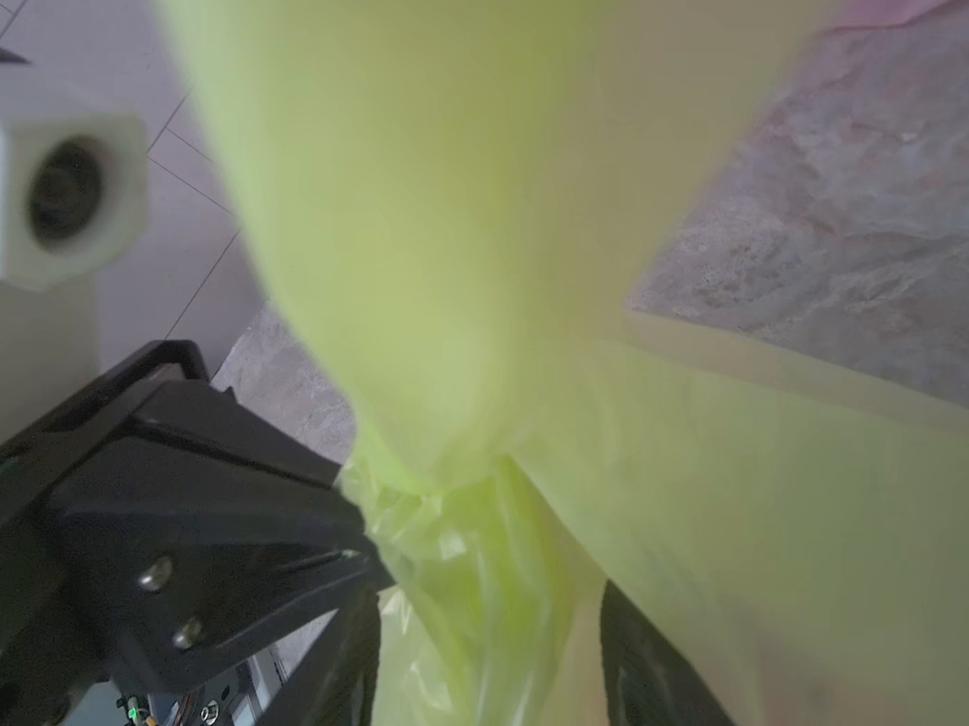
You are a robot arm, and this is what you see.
Along the tool axis, the yellow bag at (x=898, y=589) sits beyond the tool tip by 0.074 m.
To line the gripper up with the yellow bag at (x=898, y=589), it needs to move 0.179 m right.
